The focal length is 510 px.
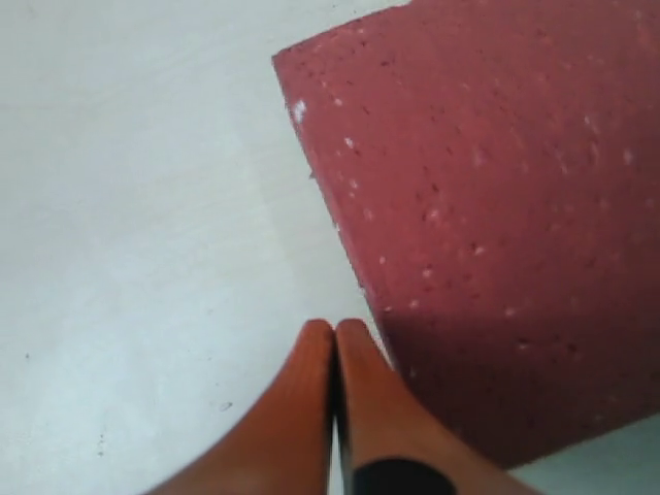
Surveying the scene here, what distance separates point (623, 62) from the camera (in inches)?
4.28

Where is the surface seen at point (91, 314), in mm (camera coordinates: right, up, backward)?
(-85, -32, -183)

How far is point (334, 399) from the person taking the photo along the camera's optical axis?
100mm

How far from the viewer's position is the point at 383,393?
0.083m

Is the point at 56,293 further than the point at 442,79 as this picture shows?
Yes

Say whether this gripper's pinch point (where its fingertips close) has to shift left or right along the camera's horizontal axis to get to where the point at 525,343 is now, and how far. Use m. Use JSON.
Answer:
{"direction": "right", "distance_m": 0.038}

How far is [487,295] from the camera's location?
0.343 feet

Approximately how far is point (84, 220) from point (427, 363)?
0.144m

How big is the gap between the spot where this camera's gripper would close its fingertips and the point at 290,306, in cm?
6.1

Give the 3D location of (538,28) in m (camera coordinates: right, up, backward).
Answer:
(0.046, 0.043, -0.112)

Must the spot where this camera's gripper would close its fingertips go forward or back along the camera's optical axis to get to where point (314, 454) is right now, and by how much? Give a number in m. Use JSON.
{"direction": "back", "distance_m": 0.053}

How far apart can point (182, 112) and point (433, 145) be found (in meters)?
0.121

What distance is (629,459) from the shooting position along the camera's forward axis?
16.1 cm

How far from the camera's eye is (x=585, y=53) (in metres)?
0.110

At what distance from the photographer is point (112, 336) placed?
18.1 cm

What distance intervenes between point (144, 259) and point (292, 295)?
2.21 inches

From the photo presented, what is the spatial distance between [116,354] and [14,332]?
3.9 cm

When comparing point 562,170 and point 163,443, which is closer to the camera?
point 562,170

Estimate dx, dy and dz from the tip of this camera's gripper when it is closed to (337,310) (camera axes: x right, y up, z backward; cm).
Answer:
(0.2, 0.2, -5.7)

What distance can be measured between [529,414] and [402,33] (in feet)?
0.281

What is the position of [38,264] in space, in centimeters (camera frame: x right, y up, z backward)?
(-10.7, -1.5, -18.9)

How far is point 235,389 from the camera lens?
0.174m

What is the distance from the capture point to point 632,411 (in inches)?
4.07

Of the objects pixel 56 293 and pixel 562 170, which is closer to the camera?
pixel 562 170

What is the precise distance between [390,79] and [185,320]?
0.114m
